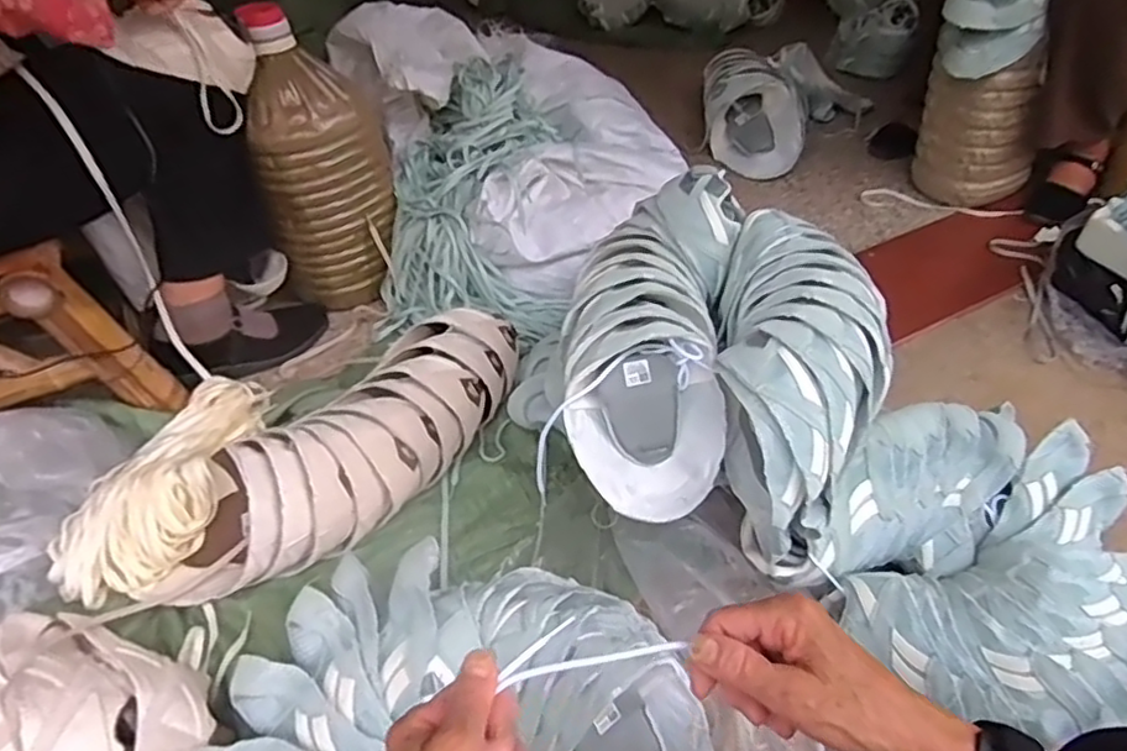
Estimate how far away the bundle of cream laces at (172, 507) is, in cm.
86.5
